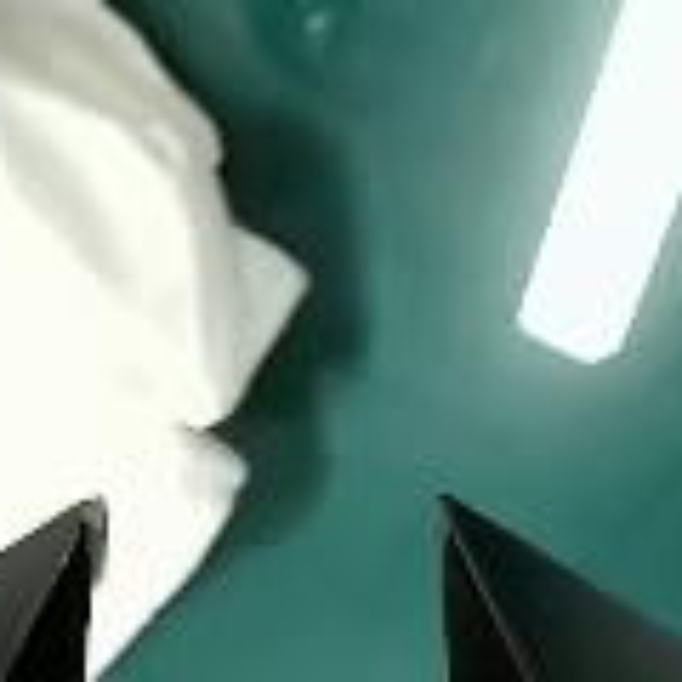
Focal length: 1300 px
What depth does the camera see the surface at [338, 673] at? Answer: Somewhere near 34.4cm.
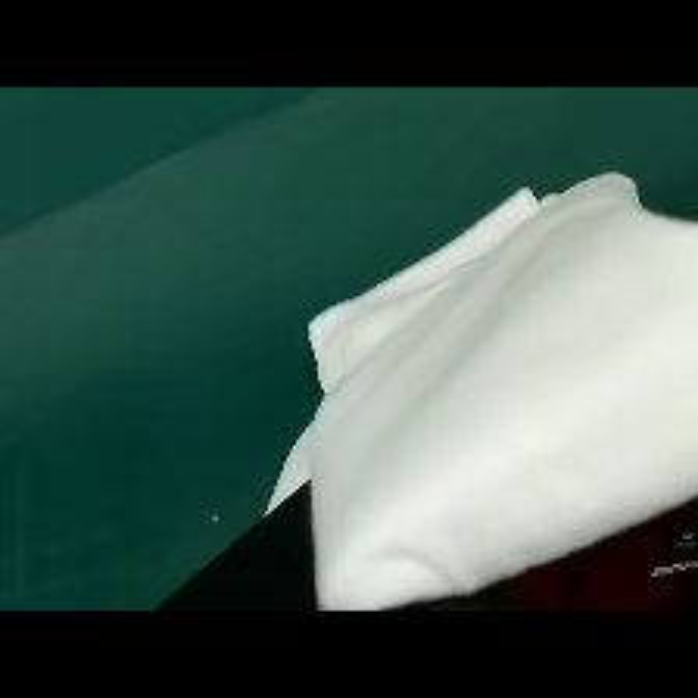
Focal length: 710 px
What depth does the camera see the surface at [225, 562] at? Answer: Somewhere near 11.8cm.
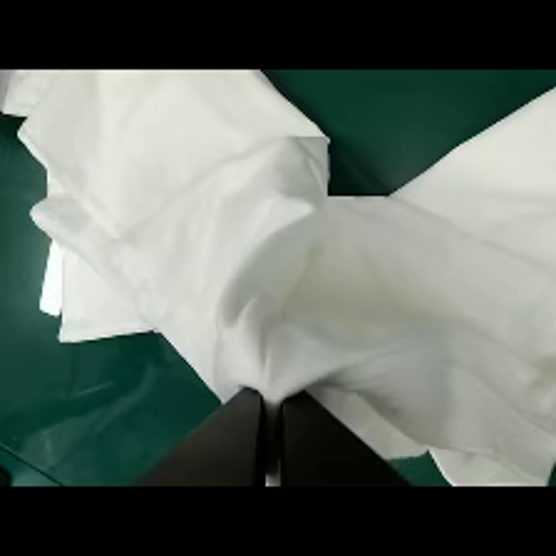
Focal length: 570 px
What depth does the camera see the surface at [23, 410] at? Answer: Somewhere near 56.5cm.
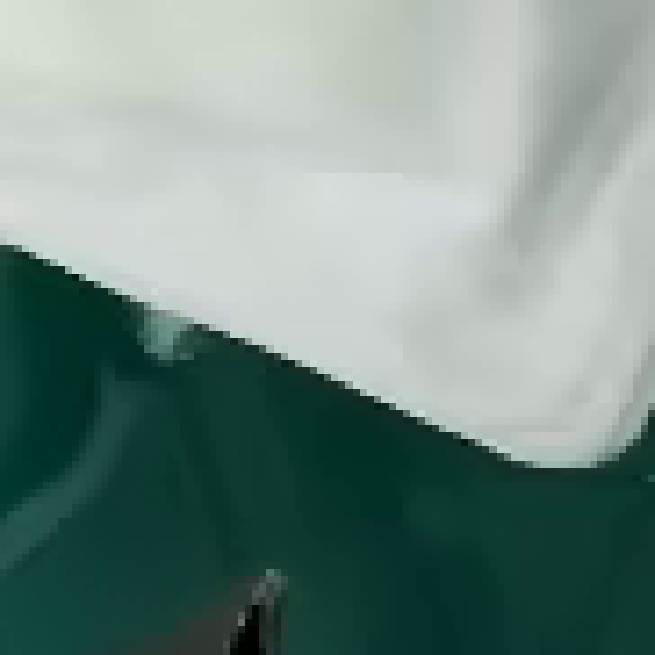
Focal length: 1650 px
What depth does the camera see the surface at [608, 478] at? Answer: Somewhere near 24.2cm.
